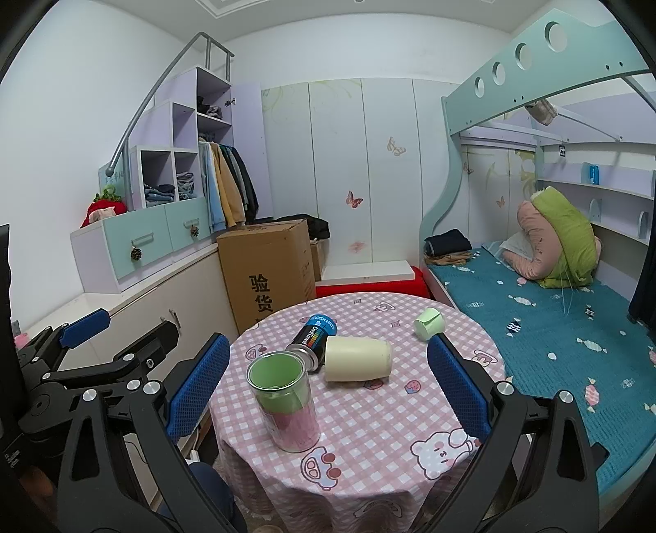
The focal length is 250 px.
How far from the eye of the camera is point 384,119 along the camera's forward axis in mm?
1611

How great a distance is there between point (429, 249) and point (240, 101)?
1806mm

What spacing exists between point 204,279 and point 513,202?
7.562 feet

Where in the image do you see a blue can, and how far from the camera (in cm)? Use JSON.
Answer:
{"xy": [313, 341], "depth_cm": 43.0}

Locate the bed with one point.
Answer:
(553,328)

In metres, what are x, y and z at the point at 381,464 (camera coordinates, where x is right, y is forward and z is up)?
(0.066, 0.236, -0.250)

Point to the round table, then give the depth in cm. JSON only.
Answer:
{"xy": [368, 422], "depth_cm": 30.9}

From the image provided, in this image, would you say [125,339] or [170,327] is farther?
[125,339]

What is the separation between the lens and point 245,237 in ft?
4.039

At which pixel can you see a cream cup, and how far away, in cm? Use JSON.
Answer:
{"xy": [357, 358], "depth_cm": 36.9}

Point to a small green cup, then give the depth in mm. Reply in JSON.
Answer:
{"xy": [429, 323], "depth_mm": 455}

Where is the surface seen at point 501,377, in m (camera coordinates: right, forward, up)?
(0.295, 0.324, -0.194)

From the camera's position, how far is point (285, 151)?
1.764 m

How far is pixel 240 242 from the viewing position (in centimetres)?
124.6

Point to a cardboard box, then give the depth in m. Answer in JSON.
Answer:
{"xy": [266, 271], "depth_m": 1.286}

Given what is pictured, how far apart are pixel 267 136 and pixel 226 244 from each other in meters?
1.002

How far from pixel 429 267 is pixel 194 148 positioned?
1.718 m

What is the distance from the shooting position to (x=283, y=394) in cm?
23.4

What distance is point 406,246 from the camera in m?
1.905

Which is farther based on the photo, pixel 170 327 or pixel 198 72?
pixel 198 72

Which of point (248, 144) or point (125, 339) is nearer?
point (125, 339)

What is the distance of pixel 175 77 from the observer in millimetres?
1074

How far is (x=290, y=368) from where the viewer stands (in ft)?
0.929
